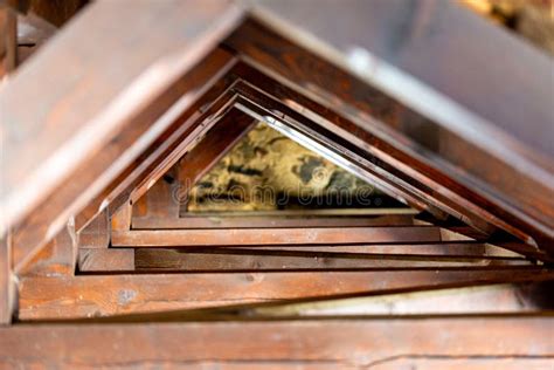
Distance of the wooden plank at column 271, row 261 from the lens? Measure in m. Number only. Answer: 2.7
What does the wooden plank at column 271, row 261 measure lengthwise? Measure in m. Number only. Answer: 1.1
